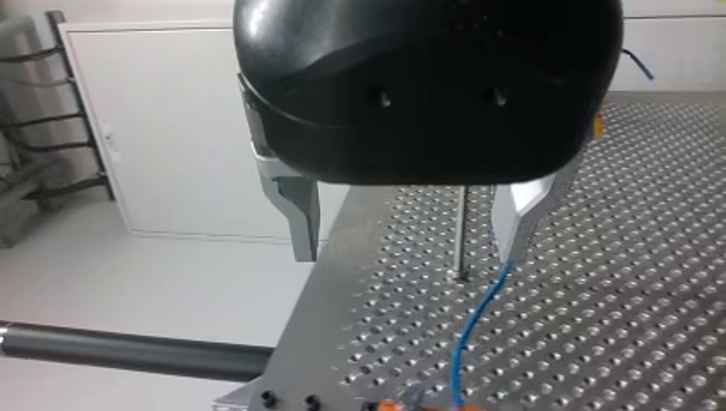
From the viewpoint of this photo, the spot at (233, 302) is 150 cm away.
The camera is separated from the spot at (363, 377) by 36 cm.
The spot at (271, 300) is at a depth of 149 cm.
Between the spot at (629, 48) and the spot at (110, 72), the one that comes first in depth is the spot at (629, 48).
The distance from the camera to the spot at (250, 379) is 42 cm.
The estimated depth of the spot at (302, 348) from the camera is 39 cm.
